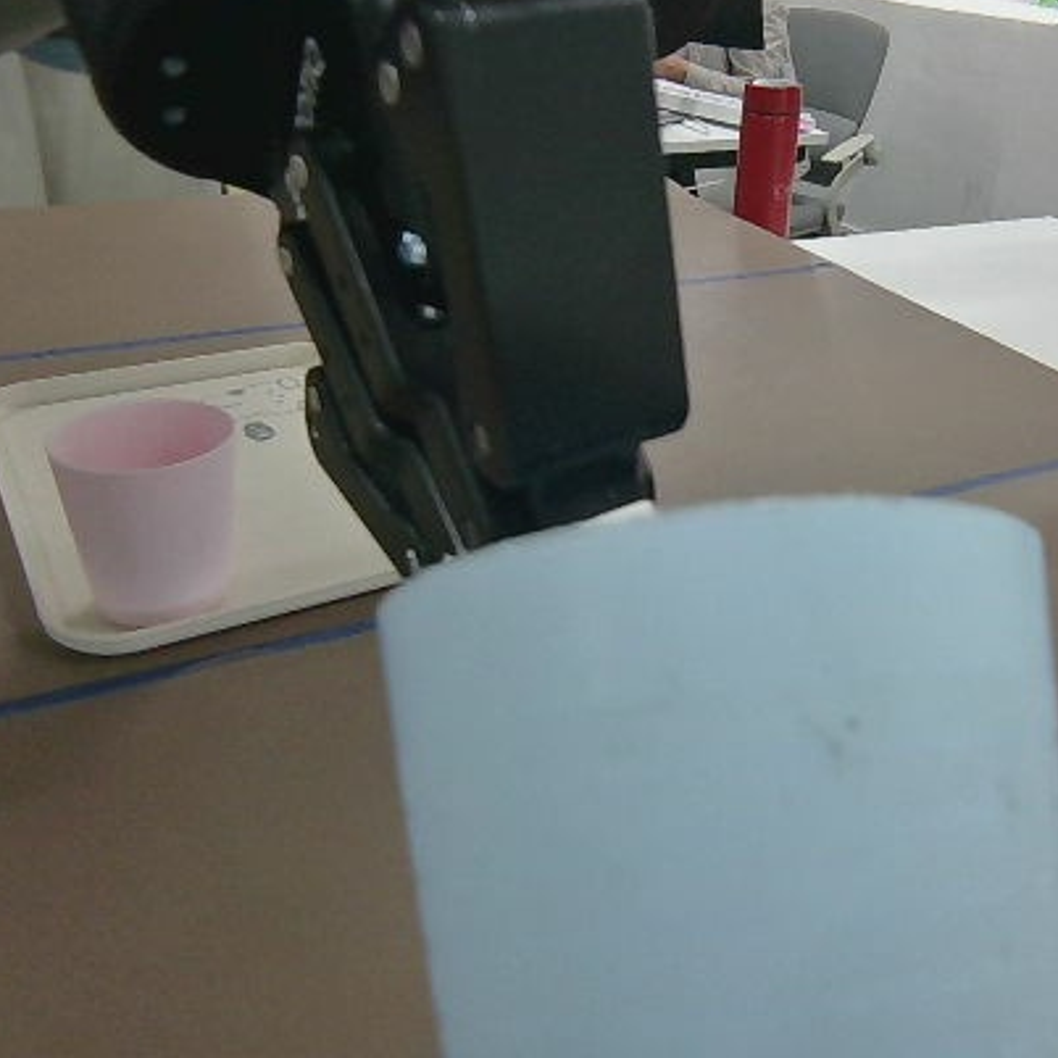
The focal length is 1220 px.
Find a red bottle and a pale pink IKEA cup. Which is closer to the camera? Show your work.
Red bottle: pixel (769, 138), depth ≈ 131.8 cm
Pale pink IKEA cup: pixel (161, 506), depth ≈ 51.6 cm
Comparison: 51.6 < 131.8
Closer: pale pink IKEA cup
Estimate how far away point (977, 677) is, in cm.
11.0
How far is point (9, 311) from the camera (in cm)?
89.3
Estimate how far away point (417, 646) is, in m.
0.116
